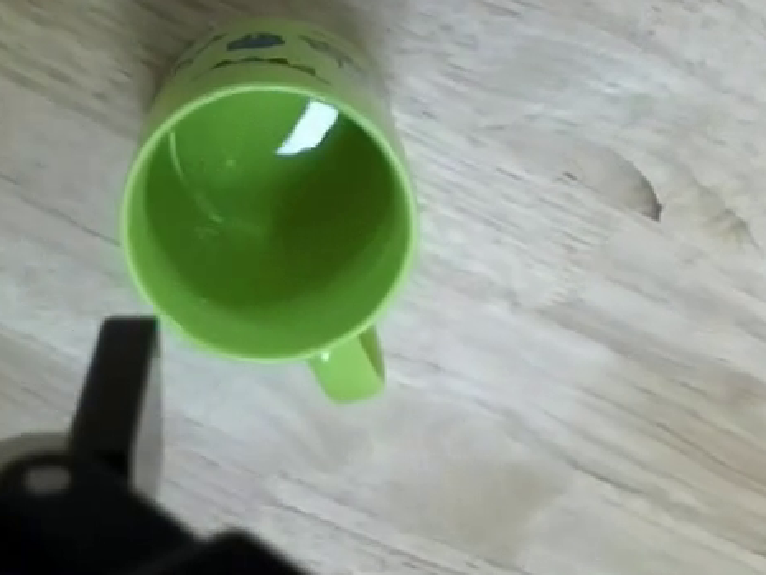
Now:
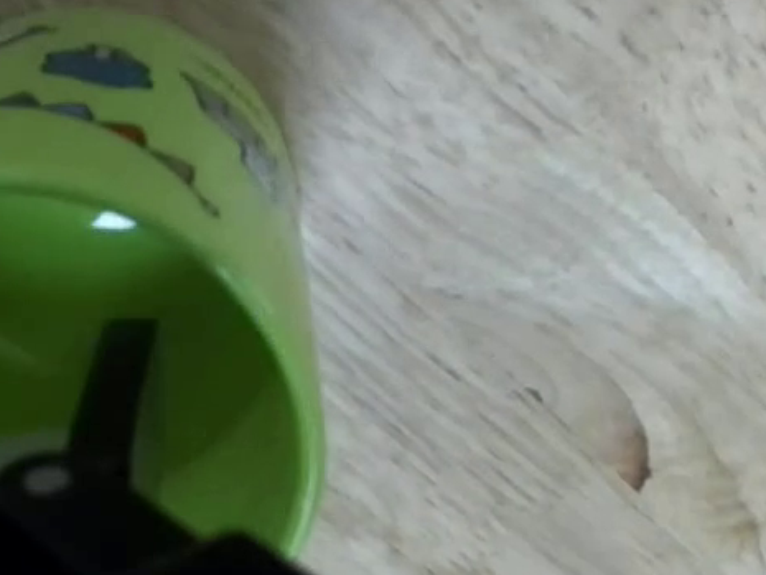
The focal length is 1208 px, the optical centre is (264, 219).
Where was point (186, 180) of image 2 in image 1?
[313, 75]
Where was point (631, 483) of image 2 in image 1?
[651, 217]
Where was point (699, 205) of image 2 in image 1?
[629, 29]
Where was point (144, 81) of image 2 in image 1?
[280, 43]
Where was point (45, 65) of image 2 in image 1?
[229, 49]
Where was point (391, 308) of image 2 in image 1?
[464, 146]
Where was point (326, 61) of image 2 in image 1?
[380, 11]
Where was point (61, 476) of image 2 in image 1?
on the gripper
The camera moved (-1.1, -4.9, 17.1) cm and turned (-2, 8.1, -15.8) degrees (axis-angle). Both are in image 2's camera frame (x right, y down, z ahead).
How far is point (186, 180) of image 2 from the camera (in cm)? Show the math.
Match in image 1: (313, 75)
Lens distortion: small
Corrected for the turn = (313, 75) rotated by (2, -8.1, 15.8) degrees = (187, 28)
Disparity in y = 28 - 180 = -152 px
Pixels from centre = 28 - 219 = -191 px
Depth = (focal length * move down - pixels from centre * move ahead) / disparity = (1208 * (-4.9) - (-191) * 17.1) / (-152) = (-5919.2 - (-3266.1)) / (-152) = -2653.1 / (-152) = 17.5 cm
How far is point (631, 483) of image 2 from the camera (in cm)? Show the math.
Match in image 1: (651, 217)
Lens distortion: small
Corrected for the turn = (651, 217) rotated by (2, -8.1, 15.8) degrees = (464, 255)
Disparity in y = 255 - 483 = -228 px
Pixels from centre = 255 - 219 = 36 px
Depth = (focal length * move down - pixels from centre * move ahead) / disparity = (1208 * (-4.9) - 36 * 17.1) / (-228) = (-5919.2 - 615.6) / (-228) = -6534.8 / (-228) = 28.7 cm
